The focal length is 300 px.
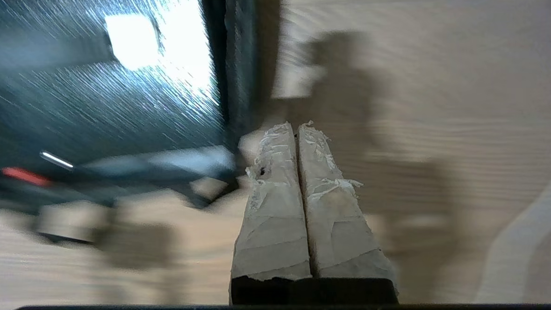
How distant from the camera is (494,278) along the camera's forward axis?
0.42m

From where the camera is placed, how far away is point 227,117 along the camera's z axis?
0.23m

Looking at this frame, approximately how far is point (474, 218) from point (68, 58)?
0.49m

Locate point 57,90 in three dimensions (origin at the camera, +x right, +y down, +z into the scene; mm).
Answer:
(-170, -50, 229)

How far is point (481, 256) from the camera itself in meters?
0.42

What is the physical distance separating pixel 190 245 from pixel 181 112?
0.858ft

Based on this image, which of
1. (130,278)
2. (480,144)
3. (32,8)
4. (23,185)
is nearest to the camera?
(32,8)

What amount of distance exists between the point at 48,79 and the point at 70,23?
49mm

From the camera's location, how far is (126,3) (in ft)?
0.67

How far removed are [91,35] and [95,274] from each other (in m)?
0.39

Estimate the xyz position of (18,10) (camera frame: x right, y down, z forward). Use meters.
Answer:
(-0.182, -0.103, 0.207)

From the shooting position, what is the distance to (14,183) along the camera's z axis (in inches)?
10.20

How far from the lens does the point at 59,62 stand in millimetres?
220

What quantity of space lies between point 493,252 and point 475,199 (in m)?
0.08

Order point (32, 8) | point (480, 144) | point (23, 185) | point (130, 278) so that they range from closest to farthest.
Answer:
1. point (32, 8)
2. point (23, 185)
3. point (480, 144)
4. point (130, 278)

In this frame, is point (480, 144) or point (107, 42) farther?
point (480, 144)

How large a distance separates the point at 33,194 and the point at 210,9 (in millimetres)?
229

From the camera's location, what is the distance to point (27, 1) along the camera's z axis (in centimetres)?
20.5

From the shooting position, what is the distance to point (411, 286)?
1.423ft

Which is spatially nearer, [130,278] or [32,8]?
[32,8]

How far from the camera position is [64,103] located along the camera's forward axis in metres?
0.23

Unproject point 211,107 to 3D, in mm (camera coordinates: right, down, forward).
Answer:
(-49, -36, 229)

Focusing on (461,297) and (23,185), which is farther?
(461,297)
